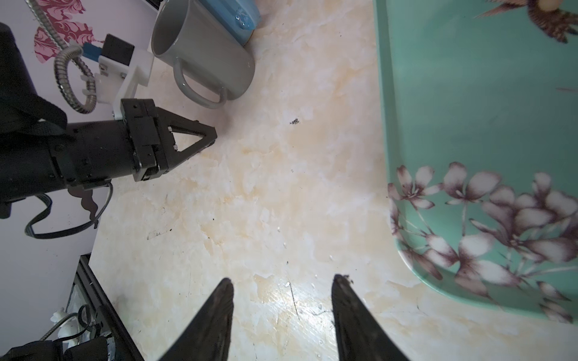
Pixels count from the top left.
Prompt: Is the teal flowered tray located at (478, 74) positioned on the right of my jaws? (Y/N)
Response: Y.

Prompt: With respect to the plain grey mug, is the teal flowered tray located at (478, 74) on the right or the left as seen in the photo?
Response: right

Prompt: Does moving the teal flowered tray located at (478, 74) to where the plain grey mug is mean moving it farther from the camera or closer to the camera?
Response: farther

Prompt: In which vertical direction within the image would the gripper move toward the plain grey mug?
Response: up

